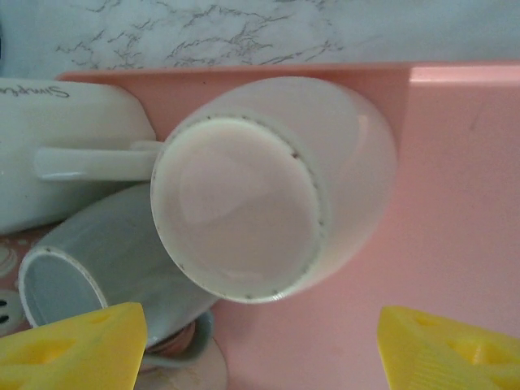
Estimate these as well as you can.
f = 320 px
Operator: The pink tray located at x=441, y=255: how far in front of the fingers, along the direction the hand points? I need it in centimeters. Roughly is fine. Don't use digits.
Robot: six centimetres
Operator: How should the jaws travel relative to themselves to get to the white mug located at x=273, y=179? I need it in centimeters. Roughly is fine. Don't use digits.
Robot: right: zero centimetres, then up: four centimetres, then forward: zero centimetres
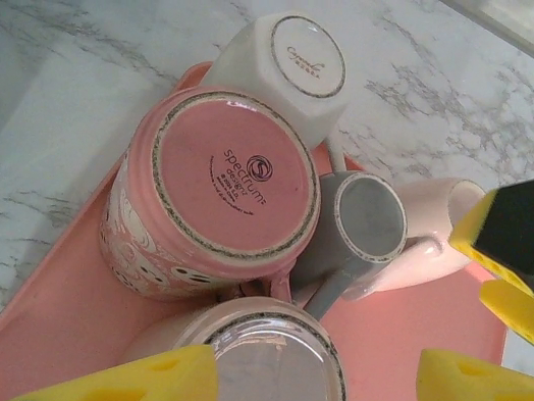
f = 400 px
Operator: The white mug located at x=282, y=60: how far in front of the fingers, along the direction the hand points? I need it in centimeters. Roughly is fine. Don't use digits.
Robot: fifteen centimetres
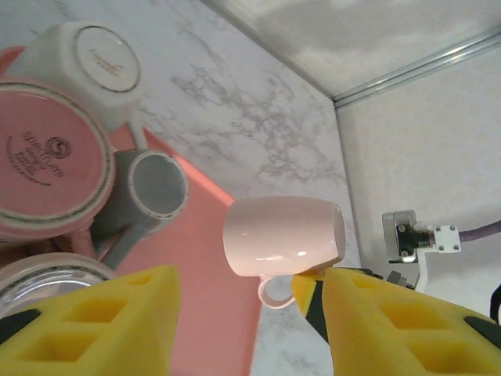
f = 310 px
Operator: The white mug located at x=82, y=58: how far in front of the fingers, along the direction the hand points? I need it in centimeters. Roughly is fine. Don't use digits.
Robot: thirteen centimetres
